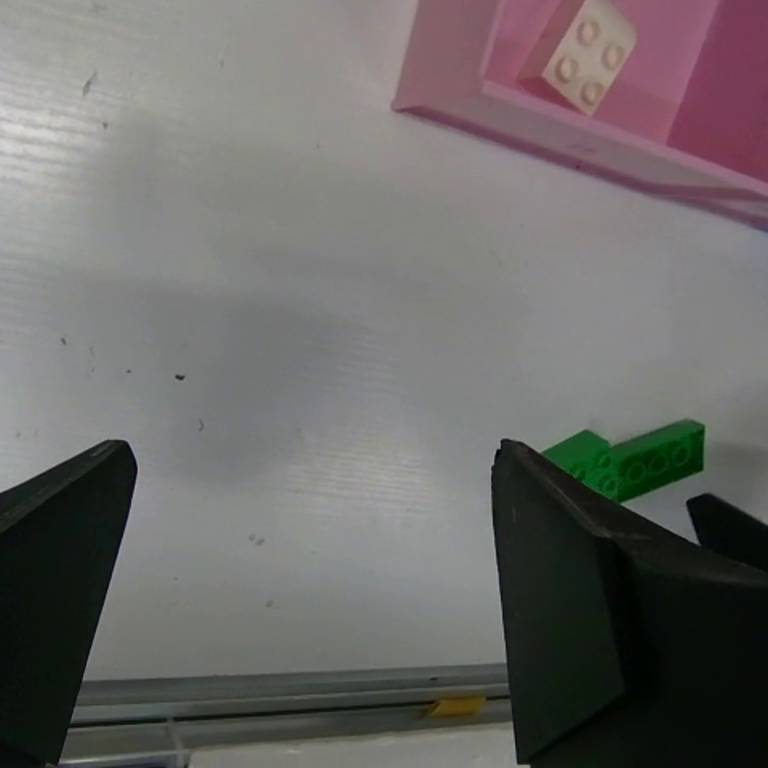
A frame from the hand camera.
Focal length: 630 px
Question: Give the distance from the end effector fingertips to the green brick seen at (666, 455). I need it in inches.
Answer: 11.7

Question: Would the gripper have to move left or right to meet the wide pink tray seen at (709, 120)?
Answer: right

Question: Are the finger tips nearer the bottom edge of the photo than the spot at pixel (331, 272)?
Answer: yes

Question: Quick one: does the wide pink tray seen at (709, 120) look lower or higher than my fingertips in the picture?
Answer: higher

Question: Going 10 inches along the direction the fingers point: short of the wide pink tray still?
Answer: no

